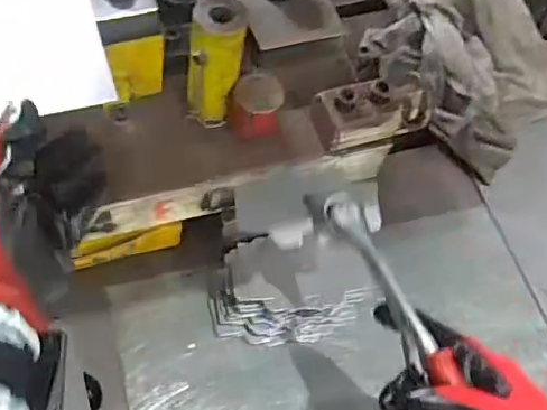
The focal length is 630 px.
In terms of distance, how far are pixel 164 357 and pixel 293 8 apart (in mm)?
336

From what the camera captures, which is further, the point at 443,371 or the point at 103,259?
the point at 103,259

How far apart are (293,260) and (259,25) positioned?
0.684 ft

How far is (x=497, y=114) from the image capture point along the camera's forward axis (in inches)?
28.29

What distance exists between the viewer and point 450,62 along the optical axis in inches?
28.55

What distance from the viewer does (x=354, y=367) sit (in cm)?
57.9

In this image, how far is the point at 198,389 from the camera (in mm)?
546

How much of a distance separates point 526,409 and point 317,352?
0.21 m

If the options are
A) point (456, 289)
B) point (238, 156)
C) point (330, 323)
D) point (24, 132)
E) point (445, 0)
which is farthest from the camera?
point (445, 0)

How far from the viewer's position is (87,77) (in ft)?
1.42

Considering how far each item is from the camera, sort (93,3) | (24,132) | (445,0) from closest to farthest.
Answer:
(24,132) < (93,3) < (445,0)

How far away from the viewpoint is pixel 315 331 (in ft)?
1.92

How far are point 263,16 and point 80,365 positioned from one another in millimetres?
350

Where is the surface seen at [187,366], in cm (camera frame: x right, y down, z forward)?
(-7.8, 14.7, 55.4)

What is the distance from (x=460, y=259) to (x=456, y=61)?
0.705 feet

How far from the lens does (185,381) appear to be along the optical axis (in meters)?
0.55

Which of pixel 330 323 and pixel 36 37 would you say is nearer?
pixel 36 37

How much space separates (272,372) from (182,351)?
0.08 m

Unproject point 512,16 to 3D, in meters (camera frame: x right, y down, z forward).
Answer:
(0.267, -0.212, 0.781)

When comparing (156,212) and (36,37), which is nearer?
(36,37)

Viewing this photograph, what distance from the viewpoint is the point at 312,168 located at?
531 mm

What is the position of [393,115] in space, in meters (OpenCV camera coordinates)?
(0.092, -0.069, 0.518)

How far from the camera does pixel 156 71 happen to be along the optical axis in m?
0.52
